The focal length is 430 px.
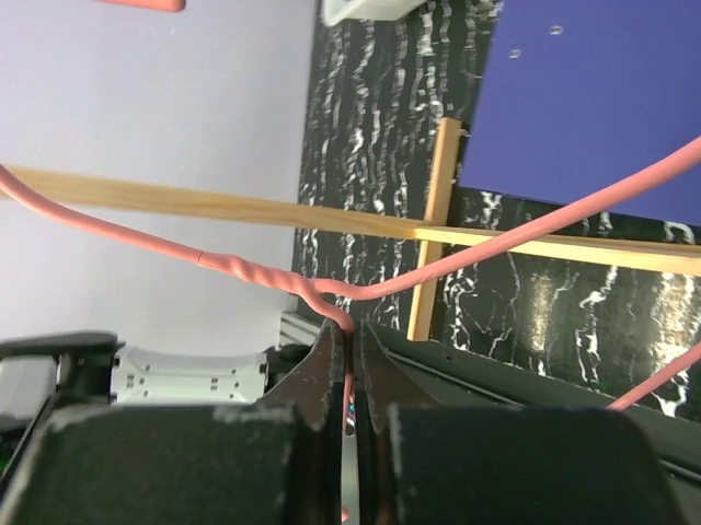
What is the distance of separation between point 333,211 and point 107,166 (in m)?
0.550

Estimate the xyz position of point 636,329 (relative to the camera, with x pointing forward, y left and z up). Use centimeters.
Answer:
(33.3, -22.1, -4.9)

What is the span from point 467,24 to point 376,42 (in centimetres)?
21.9

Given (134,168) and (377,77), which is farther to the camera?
(134,168)

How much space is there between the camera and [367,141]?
2.291 ft

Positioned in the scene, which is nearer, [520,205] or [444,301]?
[520,205]

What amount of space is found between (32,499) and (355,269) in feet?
2.210

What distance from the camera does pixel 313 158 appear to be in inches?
34.45

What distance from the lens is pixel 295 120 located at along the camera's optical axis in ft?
3.077

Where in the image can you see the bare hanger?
[257,276]

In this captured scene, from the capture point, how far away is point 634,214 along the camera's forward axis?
0.298m

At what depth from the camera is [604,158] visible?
1.013ft

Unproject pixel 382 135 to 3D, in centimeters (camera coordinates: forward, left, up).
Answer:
(66.0, -4.3, 20.4)

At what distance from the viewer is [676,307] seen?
31.0 cm

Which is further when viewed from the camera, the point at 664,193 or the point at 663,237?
the point at 663,237

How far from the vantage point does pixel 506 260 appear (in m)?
0.445

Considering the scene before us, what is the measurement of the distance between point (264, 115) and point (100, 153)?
324 mm

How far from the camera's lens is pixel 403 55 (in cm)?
62.5
